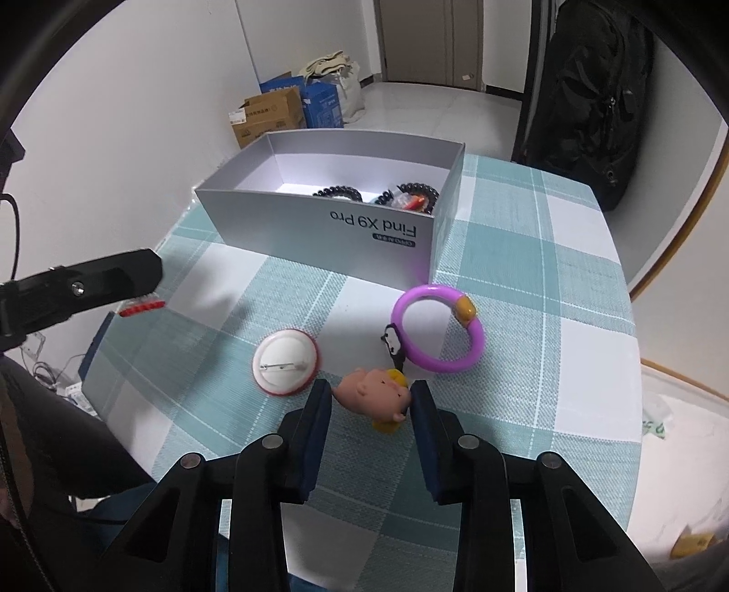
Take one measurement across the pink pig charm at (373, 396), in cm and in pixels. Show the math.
Actual size ≈ 2.3 cm
Opposite edges: (362, 414), (391, 369)
Size in pixels = √((391 - 362)² + (414 - 369)²) = 54 px
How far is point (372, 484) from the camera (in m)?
0.12
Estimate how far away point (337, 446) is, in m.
0.13
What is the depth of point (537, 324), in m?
0.15
